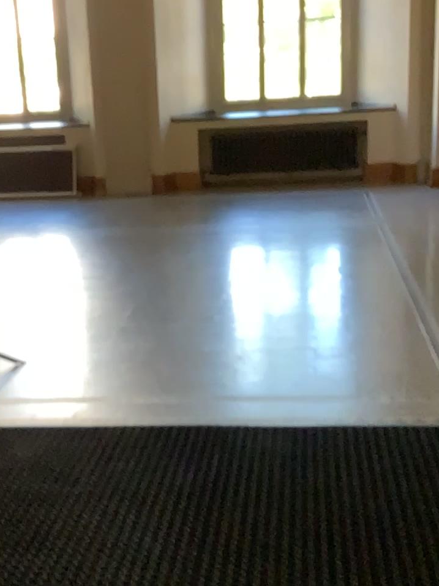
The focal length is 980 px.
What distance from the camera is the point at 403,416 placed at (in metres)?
4.30

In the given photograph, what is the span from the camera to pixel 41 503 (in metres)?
3.51

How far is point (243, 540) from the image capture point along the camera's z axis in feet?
10.4

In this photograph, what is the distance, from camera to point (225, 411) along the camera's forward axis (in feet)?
14.4

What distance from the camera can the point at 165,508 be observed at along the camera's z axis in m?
3.44

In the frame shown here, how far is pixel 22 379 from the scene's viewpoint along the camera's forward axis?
16.1 ft

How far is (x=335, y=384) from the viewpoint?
469 centimetres
